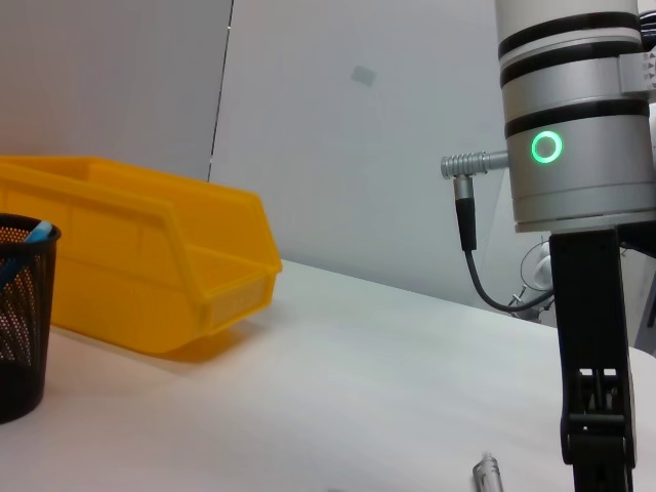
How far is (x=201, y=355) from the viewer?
0.494m

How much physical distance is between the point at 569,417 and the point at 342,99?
66.1 cm

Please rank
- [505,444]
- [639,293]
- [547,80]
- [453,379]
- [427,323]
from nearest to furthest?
[547,80]
[505,444]
[453,379]
[427,323]
[639,293]

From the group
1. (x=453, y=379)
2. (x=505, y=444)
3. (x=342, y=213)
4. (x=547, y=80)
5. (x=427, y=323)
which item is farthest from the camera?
(x=342, y=213)

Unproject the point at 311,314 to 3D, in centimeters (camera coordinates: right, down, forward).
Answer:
(-1.1, 6.9, 65.1)

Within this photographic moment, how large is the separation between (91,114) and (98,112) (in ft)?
0.037

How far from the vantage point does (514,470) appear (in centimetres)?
40.0

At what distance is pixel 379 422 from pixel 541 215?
24.2 cm

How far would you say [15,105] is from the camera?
54.3 cm

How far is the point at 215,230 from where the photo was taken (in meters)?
0.573

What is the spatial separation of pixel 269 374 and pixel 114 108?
0.359 m

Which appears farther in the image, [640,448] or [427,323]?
[427,323]

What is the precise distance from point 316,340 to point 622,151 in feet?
1.260

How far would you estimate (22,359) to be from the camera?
0.355 metres

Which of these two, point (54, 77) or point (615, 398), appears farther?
point (54, 77)

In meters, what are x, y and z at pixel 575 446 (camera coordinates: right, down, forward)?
(0.096, 0.075, 0.239)

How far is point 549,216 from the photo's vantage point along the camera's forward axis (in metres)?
0.234

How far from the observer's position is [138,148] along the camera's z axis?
728mm

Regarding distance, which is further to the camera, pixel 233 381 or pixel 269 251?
pixel 269 251

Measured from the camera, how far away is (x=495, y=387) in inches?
21.15

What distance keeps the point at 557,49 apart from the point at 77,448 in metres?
0.304

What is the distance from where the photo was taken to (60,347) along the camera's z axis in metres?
0.463

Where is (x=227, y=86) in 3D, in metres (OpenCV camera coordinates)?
(-0.132, -0.227, 0.877)
